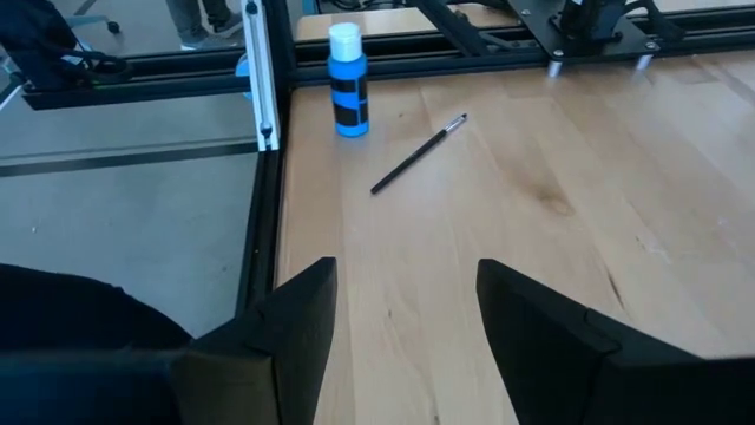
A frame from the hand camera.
Move the jaws to point at the blue paint bottle: how far each way?
1.4 inches left, 1.7 inches up
Compared with the jaws, is the thin dark paintbrush on the left or the right?
Right
From the fingertips, how far forward (along the gripper axis) is the blue paint bottle?
Approximately 9.9 inches
How far forward until the jaws are level with the thin dark paintbrush?
Approximately 10.0 inches
